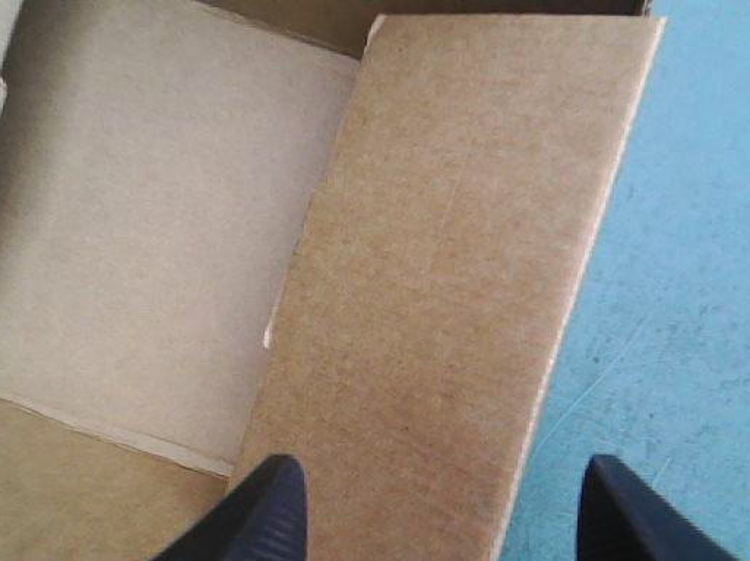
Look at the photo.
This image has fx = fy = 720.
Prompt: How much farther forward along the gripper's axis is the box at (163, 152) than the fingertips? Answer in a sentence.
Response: For the fingertips to be even with the box at (163, 152), the arm must advance 19.8 centimetres.

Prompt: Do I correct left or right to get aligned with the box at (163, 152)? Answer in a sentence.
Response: Compared with the jaws, the box at (163, 152) is off to the left.

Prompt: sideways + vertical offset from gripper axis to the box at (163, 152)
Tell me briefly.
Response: Shift 11.1 centimetres to the left and 3.1 centimetres up.

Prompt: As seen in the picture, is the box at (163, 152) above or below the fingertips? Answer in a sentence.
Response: The box at (163, 152) appears above the fingertips in the picture.

